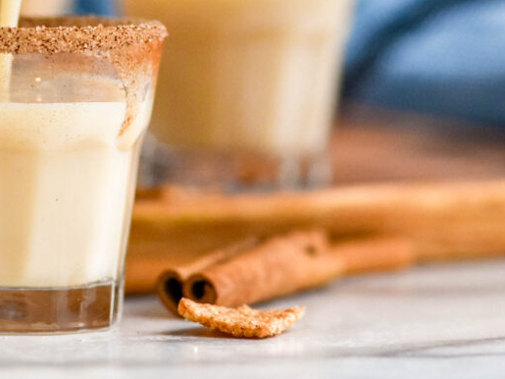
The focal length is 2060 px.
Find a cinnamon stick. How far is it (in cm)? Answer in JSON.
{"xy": [281, 266], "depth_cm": 38.3}
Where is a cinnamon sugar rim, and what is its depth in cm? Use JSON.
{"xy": [23, 34], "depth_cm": 33.4}
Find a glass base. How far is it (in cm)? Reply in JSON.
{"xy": [19, 307], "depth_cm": 34.6}
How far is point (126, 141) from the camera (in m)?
0.350
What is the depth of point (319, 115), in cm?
46.2
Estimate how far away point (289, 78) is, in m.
0.455
